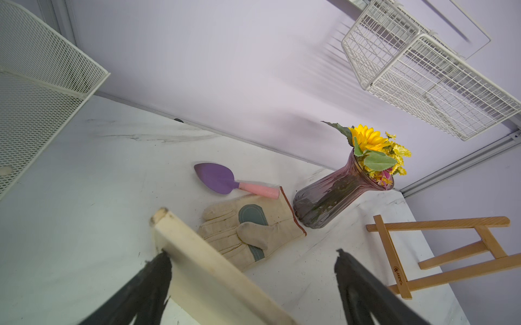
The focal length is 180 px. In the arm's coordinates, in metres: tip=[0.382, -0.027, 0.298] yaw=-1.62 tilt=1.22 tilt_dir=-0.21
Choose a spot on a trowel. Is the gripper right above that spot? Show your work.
Trowel: at (222, 179)
Spot straight below the gripper: (185, 307)
Gap right in the image ≈ 0.028 m
Gap up in the image ≈ 0.230 m
Image right, in the arm's axes = (cos(yaw), sin(yaw)) = (cos(-1.62), sin(-1.62)) = (-0.049, -0.999)
Image up, in the arm's axes = (-sin(yaw), cos(yaw)) = (0.999, -0.049)
Move = gap right · image right + gap up · image up = 0.028 · (-0.049, -0.999) + 0.230 · (0.999, -0.049) = (0.228, -0.039) m
Target = tip + move = (0.382, -0.027) + (0.228, -0.039) = (0.610, -0.066) m
Length of the move = √(0.228² + (-0.039)²) = 0.231 m
Lined up (within 0.02 m)? 0.231 ≥ 0.02, so no
